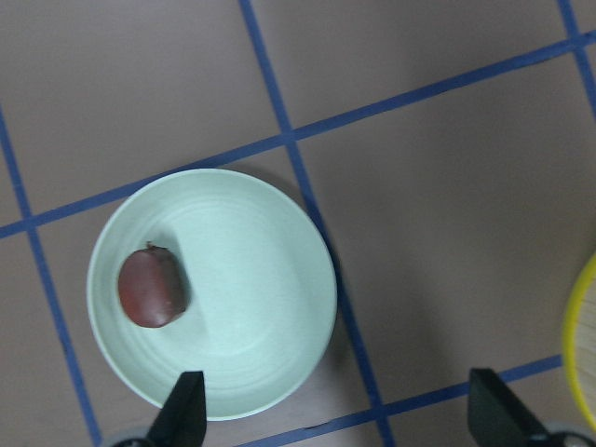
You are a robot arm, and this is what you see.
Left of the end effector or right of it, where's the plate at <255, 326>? left
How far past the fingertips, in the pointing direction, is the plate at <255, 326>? ~198 mm
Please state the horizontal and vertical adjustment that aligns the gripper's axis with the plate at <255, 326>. left 50 mm / down 49 mm
